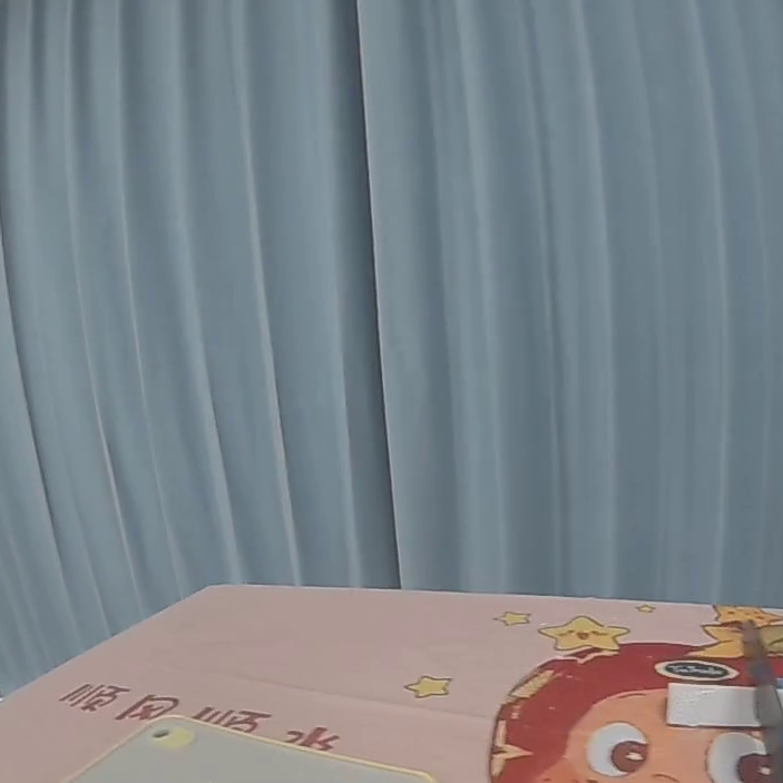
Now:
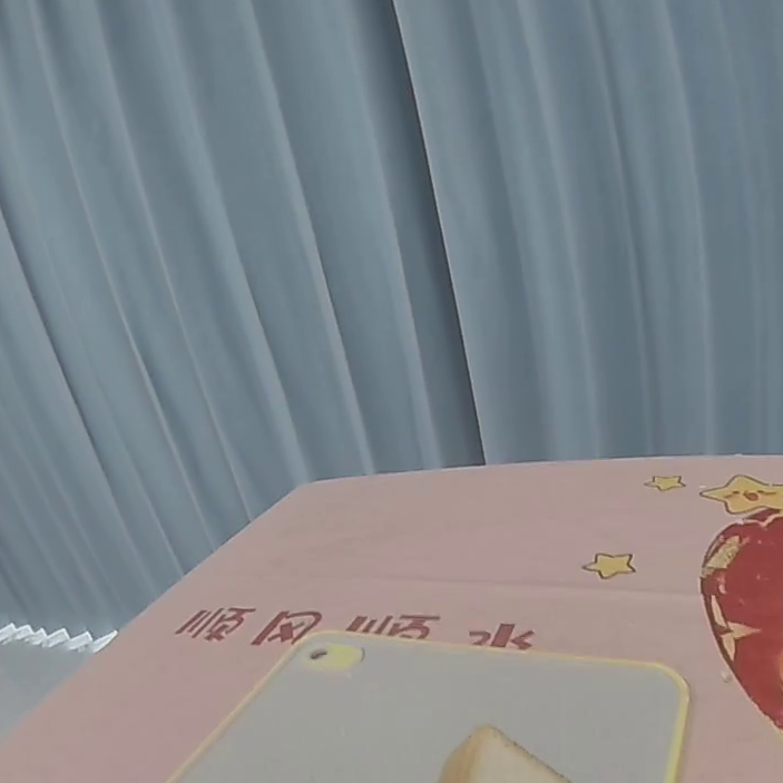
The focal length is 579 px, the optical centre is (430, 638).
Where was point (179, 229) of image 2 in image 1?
[158, 331]
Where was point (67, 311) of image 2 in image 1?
[47, 385]
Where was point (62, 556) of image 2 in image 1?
[4, 615]
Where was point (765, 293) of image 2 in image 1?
[667, 449]
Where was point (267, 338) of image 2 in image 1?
[220, 443]
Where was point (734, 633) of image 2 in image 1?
[507, 753]
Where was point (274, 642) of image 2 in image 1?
[133, 719]
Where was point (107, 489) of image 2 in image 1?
[56, 559]
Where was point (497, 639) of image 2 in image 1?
[307, 740]
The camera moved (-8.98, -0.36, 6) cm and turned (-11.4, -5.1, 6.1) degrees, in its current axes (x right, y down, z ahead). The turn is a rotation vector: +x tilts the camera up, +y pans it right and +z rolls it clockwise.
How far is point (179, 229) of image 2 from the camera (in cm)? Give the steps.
Match in image 1: (158, 331)
Lens distortion: too large to triangulate
Depth by eye ≈ 108.9 cm
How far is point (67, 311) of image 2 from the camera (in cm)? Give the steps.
Match in image 1: (47, 385)
Lens distortion: too large to triangulate
Depth by eye ≈ 130.8 cm
